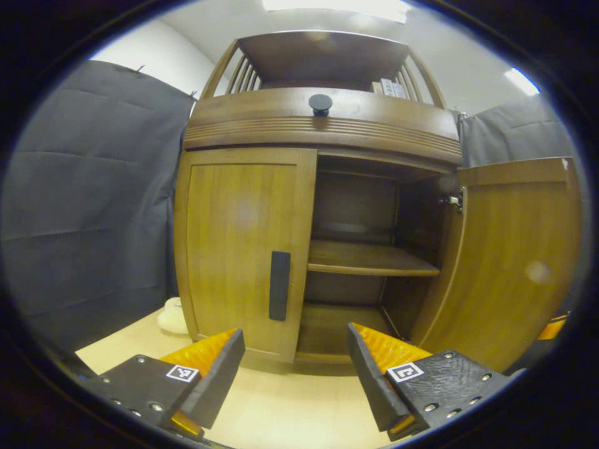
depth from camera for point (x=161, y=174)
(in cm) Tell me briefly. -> Along the camera's viewing axis, point (x=161, y=174) is 104.2 centimetres out.
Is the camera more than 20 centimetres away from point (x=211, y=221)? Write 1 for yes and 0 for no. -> 1
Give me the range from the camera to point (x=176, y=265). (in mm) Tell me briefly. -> The estimated depth of point (x=176, y=265) from the camera is 390 millimetres.
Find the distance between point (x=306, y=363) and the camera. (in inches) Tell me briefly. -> Point (x=306, y=363) is at a depth of 19.1 inches.
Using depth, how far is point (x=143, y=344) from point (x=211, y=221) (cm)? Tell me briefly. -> distance from point (x=143, y=344) to point (x=211, y=221) is roughly 58.0 centimetres
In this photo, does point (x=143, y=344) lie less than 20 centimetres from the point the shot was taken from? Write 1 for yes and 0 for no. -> 0
